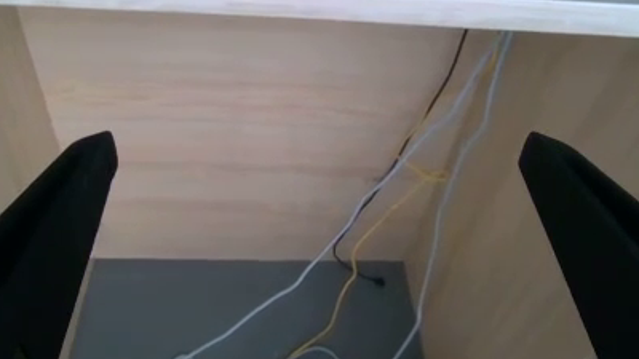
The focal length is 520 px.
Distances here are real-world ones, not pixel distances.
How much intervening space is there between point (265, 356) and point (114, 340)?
0.329m

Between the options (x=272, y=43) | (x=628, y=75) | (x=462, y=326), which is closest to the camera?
(x=628, y=75)

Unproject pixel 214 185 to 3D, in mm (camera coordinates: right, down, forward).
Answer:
(-219, 14, 1090)

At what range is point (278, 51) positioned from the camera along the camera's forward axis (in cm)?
87.5

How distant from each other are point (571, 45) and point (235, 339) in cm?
85.5

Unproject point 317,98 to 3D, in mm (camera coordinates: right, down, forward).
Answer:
(-7, -145, 950)

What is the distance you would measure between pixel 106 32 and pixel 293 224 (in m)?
0.578

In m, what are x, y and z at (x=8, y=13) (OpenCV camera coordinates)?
(-0.466, -0.249, 0.758)

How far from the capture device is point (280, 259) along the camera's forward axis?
1288mm

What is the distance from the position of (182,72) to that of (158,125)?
130 millimetres

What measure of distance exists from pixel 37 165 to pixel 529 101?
2.617 feet

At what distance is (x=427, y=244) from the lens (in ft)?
3.823

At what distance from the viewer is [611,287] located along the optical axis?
3.95 inches

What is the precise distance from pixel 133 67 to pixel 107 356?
24.63 inches

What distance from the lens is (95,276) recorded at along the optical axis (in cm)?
121.2

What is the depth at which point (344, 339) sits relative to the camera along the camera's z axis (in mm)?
1183

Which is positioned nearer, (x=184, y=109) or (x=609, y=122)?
(x=609, y=122)

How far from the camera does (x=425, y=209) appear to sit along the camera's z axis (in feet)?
3.849

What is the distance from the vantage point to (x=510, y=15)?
23.6cm

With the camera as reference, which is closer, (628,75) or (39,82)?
(628,75)

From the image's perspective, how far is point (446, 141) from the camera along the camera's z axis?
1.004m

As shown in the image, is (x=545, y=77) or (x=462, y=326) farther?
(x=462, y=326)

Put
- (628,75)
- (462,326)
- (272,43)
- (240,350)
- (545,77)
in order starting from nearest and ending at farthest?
1. (628,75)
2. (545,77)
3. (272,43)
4. (462,326)
5. (240,350)
